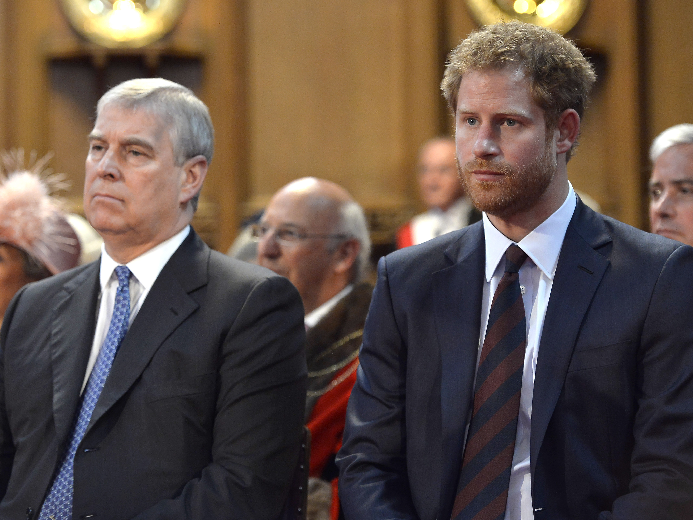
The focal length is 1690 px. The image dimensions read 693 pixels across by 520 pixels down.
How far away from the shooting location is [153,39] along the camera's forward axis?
11032mm

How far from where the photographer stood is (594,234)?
3.68 m

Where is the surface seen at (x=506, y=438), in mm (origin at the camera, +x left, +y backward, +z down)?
(-328, -3459, 365)

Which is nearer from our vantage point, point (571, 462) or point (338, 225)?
point (571, 462)

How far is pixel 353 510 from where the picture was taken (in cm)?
369

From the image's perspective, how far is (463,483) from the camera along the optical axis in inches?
139

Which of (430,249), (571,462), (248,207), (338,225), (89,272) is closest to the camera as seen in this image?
(571,462)

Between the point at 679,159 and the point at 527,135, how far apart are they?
6.64 feet

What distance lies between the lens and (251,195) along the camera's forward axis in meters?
11.1

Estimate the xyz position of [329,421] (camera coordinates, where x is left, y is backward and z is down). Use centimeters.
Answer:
(5, -532, 51)

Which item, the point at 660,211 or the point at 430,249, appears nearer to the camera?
the point at 430,249

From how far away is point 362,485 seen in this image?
145 inches

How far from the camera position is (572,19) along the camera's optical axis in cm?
1092

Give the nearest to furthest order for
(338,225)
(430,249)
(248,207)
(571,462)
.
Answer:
(571,462), (430,249), (338,225), (248,207)

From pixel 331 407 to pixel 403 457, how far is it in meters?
1.59

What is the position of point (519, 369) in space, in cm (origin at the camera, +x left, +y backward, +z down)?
(-36, -351, 23)

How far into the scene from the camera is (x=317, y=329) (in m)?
5.74

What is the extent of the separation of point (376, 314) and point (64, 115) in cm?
761

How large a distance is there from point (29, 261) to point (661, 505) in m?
3.27

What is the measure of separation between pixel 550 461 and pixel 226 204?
304 inches

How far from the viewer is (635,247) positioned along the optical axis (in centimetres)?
356

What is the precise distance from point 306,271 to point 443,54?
488cm
